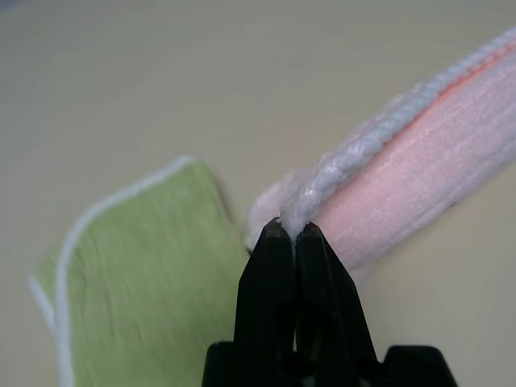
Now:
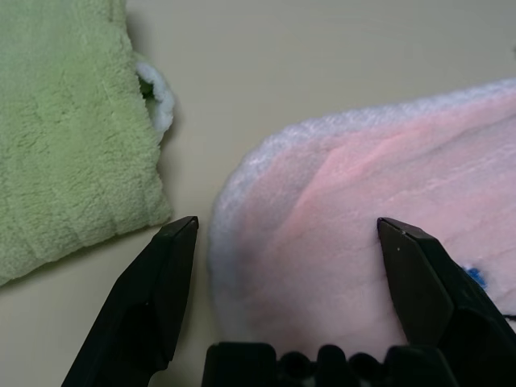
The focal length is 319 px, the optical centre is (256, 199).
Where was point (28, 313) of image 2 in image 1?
out of view
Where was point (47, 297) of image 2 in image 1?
out of view
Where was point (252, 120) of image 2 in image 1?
hidden
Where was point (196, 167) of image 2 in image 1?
hidden
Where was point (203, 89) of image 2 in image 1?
hidden
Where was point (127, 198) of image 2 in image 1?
hidden
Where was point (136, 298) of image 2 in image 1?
on the gripper
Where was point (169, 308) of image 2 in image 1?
on the gripper
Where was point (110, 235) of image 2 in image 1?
hidden
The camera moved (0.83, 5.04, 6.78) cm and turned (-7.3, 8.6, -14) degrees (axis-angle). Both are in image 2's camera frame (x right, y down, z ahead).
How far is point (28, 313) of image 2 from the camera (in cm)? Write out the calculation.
Same point in image 1: out of view, so can't triangulate
Depth by eye ≈ 11.8 cm
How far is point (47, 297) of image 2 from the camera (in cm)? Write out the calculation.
Same point in image 1: out of view, so can't triangulate
Depth by eye ≈ 12.0 cm
